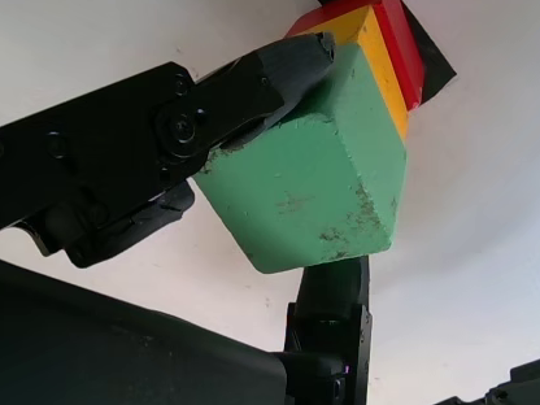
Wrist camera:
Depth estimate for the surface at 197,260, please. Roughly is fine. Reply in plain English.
Depth: 38 cm.
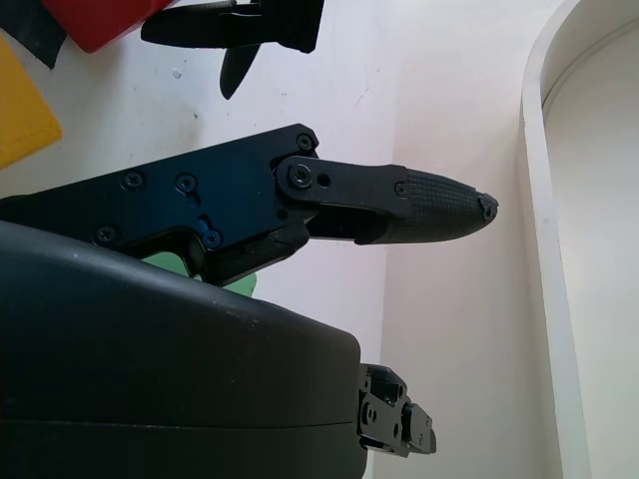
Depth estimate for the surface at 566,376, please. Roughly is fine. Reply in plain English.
Depth: 50 cm.
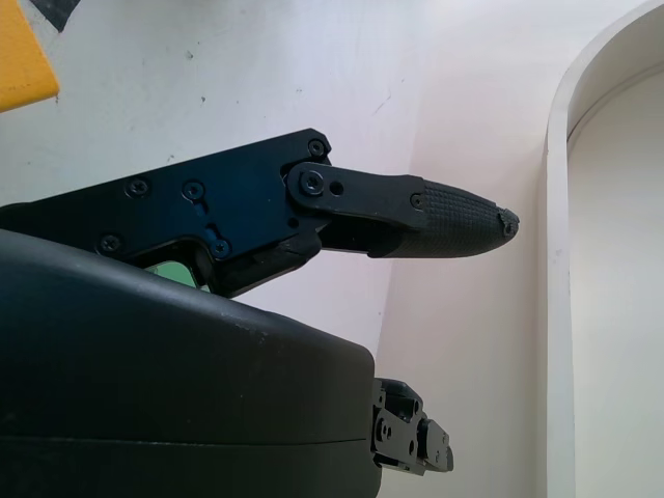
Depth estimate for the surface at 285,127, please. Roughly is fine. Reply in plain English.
Depth: 35 cm.
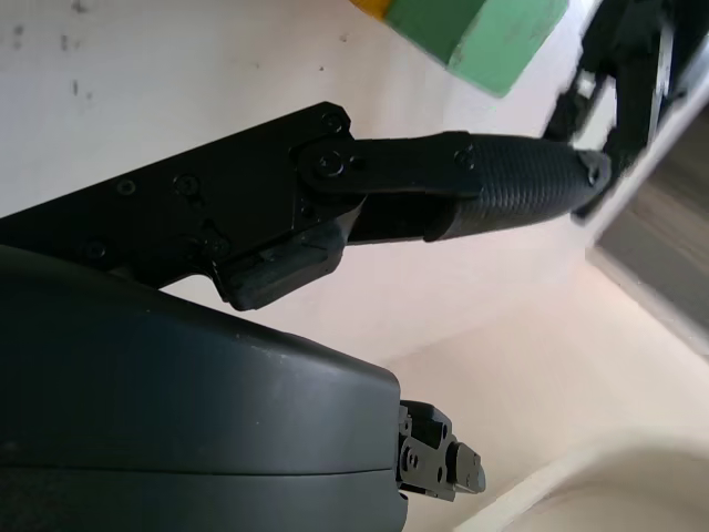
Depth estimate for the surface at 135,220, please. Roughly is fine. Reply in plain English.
Depth: 7 cm.
